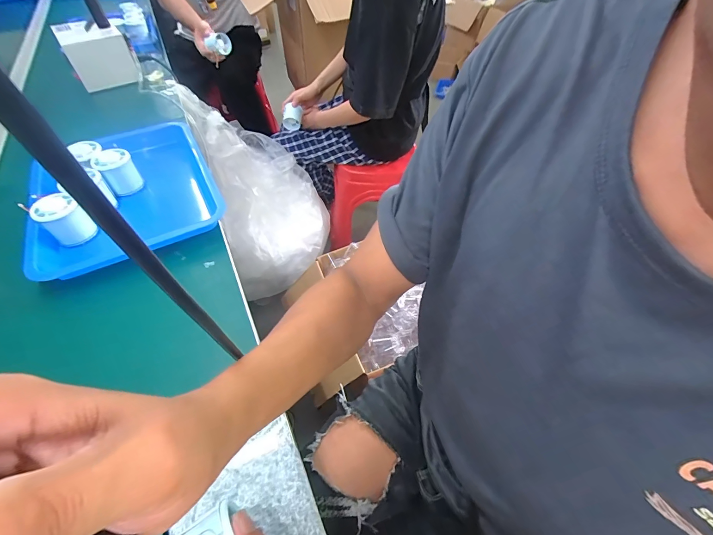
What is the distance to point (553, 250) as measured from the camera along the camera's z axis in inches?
7.98

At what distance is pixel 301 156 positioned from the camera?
1101mm

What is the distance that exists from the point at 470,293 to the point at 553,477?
0.148 m

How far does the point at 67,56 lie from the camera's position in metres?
0.764

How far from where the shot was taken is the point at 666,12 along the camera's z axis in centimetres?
16.6

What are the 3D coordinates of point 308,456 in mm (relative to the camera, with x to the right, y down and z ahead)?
(-62, 243, 423)

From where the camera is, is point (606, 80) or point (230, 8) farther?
point (230, 8)

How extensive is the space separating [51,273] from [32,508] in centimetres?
47.3

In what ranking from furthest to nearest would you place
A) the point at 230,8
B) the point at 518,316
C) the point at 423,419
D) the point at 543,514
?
the point at 230,8
the point at 423,419
the point at 543,514
the point at 518,316

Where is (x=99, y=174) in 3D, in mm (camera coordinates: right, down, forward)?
(-396, -143, 508)

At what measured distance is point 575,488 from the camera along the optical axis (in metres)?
0.232

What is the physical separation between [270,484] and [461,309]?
23.9cm

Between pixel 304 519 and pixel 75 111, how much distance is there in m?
0.992

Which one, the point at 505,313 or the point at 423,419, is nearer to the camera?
the point at 505,313

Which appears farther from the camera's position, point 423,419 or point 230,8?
point 230,8

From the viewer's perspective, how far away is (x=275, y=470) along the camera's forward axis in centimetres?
31.1

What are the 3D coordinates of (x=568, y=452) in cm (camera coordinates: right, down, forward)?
(14.8, 13.0, 23.1)

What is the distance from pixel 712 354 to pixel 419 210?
19.0cm

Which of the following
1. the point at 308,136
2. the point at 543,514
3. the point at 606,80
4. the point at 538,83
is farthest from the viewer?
the point at 308,136

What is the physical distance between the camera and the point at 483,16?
2.248 meters

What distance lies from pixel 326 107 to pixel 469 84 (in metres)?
1.086

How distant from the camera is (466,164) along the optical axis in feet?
0.789

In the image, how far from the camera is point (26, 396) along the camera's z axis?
4.07 inches
